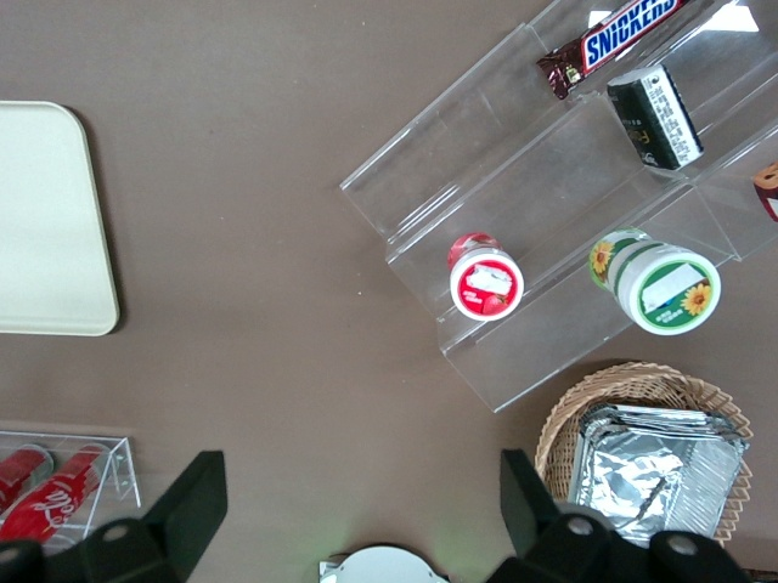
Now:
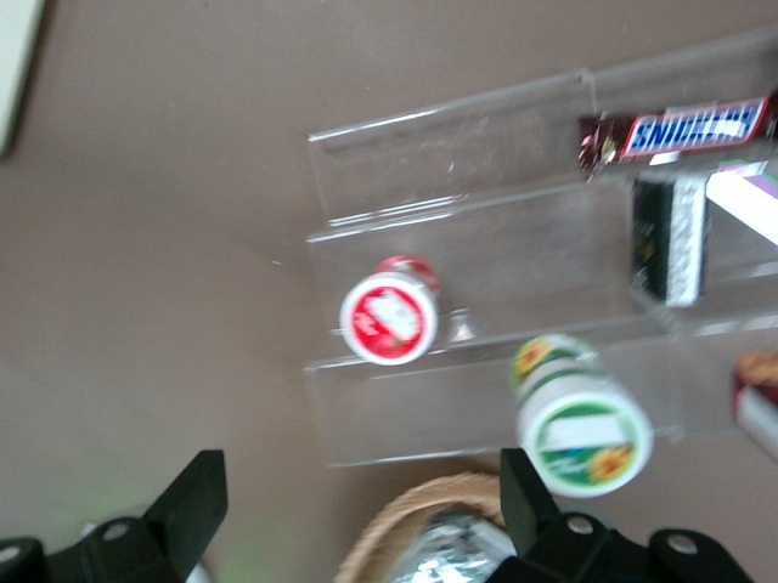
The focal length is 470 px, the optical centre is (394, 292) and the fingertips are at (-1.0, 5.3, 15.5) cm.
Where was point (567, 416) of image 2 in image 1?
[652, 282]
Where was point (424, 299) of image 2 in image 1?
[504, 258]
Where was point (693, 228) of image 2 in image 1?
[671, 104]
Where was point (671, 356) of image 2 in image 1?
[702, 204]
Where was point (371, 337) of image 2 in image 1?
[482, 303]
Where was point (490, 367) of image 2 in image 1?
[569, 282]
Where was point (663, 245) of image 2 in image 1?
[654, 126]
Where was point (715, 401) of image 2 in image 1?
[752, 217]
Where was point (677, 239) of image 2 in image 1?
[663, 116]
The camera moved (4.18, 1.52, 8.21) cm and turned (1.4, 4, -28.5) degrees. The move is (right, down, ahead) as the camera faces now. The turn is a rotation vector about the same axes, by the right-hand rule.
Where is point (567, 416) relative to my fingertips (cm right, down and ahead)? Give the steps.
In image 1: (652, 282)
Lens distortion: small, but the parallax is too slight for a reliable depth
Depth by eye ~ 20.9 cm
Right of the camera = (x - centre x) * depth / focal length = (567 - 394) * 20.9 / 470 = 7.7 cm
Down from the camera = (y - centre y) * depth / focal length = (416 - 292) * 20.9 / 470 = 5.5 cm
Offset = (right, down, depth) - fingertips = (7.7, 5.5, 20.9) - (-1.0, 5.3, 15.5) = (8.7, 0.2, 5.4) cm
Between the fingers? no
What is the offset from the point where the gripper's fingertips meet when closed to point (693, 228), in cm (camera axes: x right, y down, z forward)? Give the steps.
In image 1: (671, 104)
Lens distortion: small
Without the rotation = (671, 104) rotated by (-1.4, -4, 28.5) degrees = (678, 264)
Parallax in y = 264 - 228 = 36 px
Pixels from centre = 264 - 292 = -28 px
Depth = (focal length * move down - pixels from centre * move ahead) / parallax = (470 * 1.52 - (-28) * 8.21) / 36 = (714.4 - (-229.88)) / 36 = 944.28 / 36 = 26.2 cm
Right of the camera ~ 16.9 cm
Down from the camera ~ -3.6 cm
Offset = (right, down, depth) - fingertips = (16.9, -3.6, 26.2) - (-1.0, 5.3, 15.5) = (17.9, -8.9, 10.7) cm
Between the fingers? no
